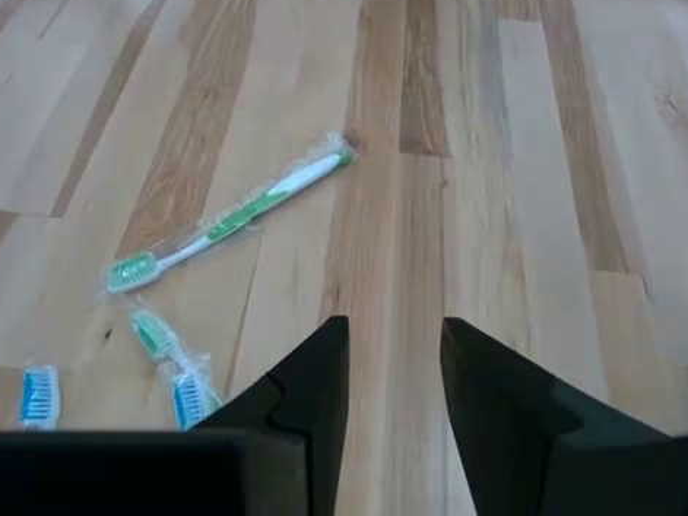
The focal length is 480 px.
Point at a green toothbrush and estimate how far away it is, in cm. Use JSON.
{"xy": [138, 269], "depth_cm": 28.8}
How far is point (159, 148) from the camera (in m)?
0.345
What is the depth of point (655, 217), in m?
0.345
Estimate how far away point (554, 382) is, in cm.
7.2
